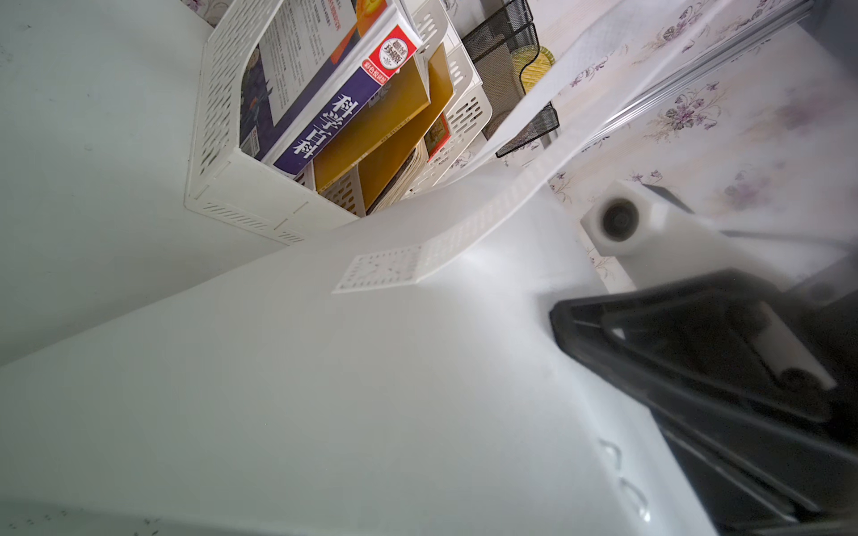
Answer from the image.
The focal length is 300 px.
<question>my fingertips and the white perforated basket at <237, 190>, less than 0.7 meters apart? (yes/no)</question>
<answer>yes</answer>
